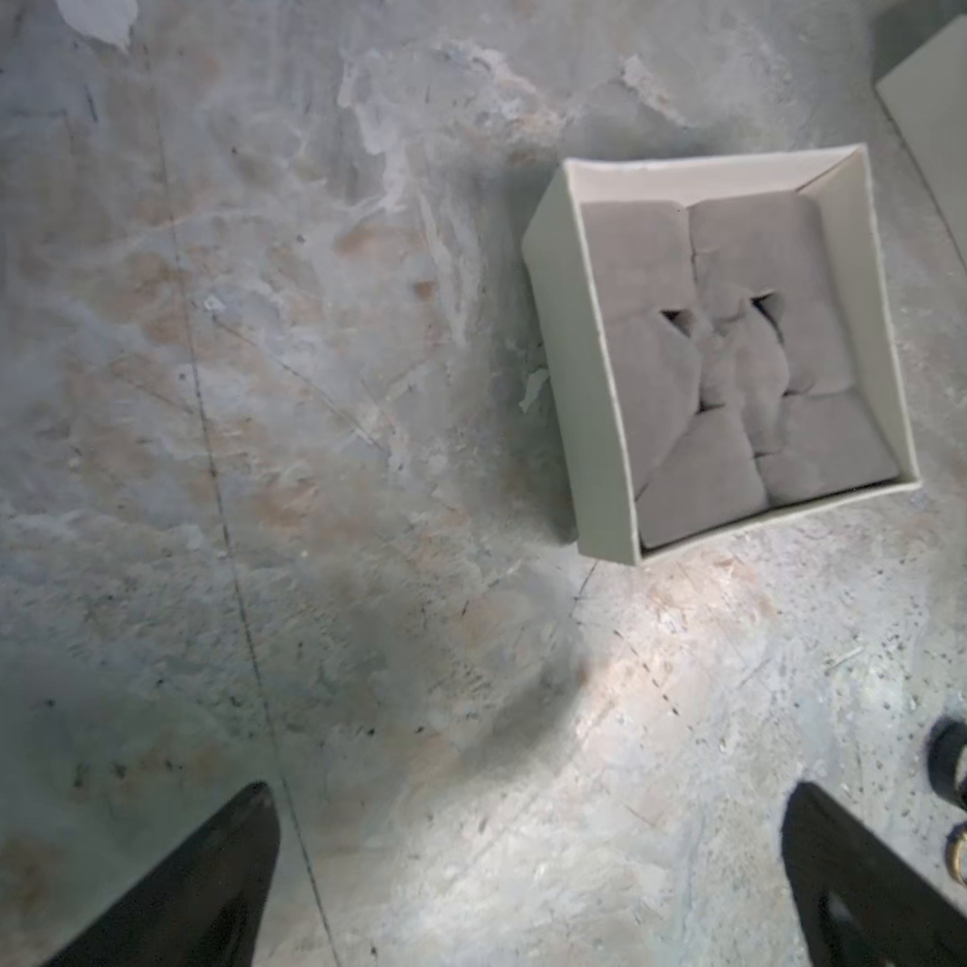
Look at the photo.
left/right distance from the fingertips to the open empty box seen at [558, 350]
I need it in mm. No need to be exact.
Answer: right by 6 mm
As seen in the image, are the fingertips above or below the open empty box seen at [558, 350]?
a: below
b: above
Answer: a
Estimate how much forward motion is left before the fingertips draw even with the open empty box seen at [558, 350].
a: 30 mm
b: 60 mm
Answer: b
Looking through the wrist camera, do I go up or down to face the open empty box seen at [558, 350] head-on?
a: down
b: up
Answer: b
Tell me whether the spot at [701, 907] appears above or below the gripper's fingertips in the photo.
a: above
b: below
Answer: b
